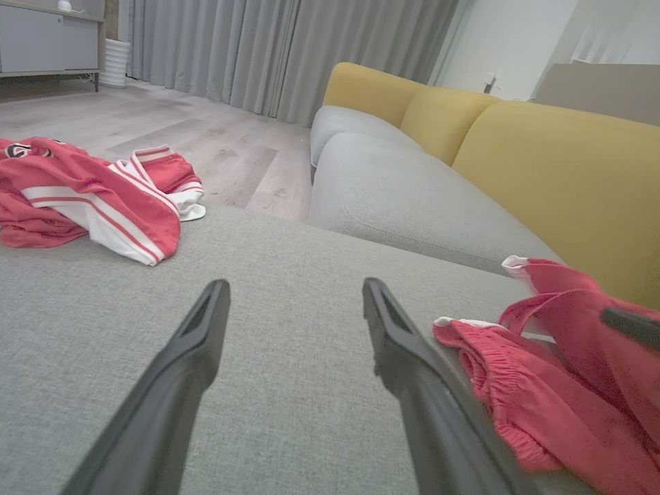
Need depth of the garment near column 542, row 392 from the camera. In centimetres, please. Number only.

22

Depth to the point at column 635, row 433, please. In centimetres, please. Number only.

22

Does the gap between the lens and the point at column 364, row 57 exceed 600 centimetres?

no

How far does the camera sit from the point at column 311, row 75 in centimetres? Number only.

344

